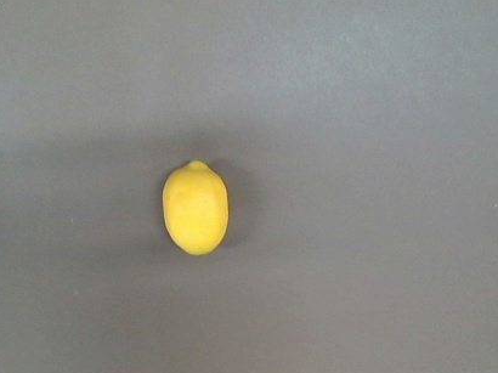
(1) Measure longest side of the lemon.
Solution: 0.089m.
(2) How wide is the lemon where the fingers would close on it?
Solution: 0.060m.
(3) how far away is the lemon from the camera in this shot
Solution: 0.431m.
